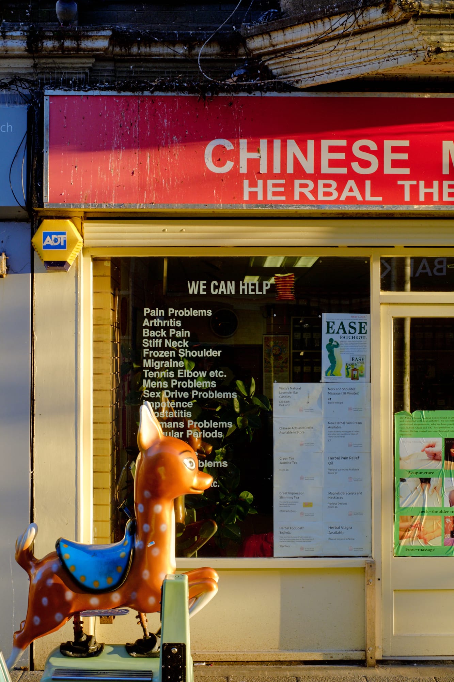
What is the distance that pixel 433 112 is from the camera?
3.79 meters

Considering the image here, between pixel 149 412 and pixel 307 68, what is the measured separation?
249cm

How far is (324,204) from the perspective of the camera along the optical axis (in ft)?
12.4

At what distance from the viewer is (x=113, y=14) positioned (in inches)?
163

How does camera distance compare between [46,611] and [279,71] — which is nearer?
[46,611]

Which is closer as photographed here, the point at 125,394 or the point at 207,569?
the point at 207,569

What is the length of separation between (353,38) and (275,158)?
0.87 m

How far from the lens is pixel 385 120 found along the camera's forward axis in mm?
3789

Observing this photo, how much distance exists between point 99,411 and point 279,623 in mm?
1942

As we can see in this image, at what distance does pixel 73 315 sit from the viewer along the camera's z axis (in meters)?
3.88

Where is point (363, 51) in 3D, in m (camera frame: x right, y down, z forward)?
(0.88, -1.86, 3.58)

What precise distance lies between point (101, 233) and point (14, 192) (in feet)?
2.04

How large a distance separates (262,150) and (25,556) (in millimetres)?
2841

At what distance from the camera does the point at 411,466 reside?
4.03 m

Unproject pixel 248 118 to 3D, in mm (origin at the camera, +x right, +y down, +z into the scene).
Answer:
(148, -1504, 3779)

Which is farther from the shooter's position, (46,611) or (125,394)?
(125,394)

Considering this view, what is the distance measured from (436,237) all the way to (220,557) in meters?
2.72

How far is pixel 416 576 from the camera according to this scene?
392cm

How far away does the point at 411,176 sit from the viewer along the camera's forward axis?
379 centimetres

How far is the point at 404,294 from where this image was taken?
4023 mm

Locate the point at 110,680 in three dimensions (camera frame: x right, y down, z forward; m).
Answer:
(-0.50, 1.45, 2.39)
